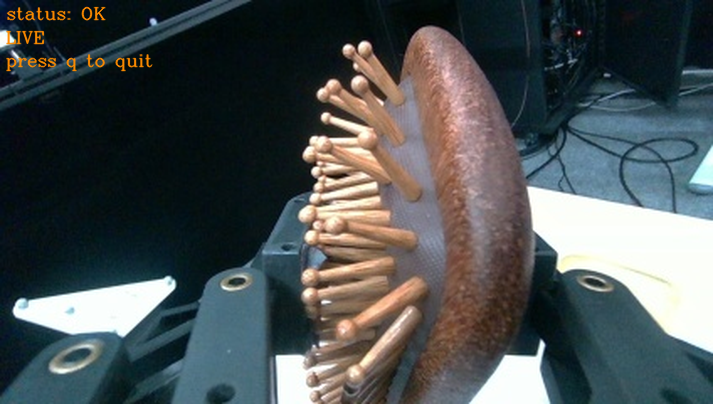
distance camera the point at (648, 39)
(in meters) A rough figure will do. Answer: ~1.4 metres
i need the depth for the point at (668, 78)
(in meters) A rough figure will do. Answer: ~1.3 metres
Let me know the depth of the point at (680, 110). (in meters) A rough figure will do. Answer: ~1.5 metres
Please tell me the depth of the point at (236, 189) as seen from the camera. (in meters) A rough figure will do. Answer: ~1.2 metres
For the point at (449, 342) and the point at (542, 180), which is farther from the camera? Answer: The point at (542, 180)
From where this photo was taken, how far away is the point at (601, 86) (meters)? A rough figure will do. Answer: ~1.8 metres
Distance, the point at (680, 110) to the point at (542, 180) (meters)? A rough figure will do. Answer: ~0.7 metres
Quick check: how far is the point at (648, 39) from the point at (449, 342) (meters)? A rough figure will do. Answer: ~1.8 metres
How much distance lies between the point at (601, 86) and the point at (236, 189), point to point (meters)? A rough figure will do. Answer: ~1.8 metres
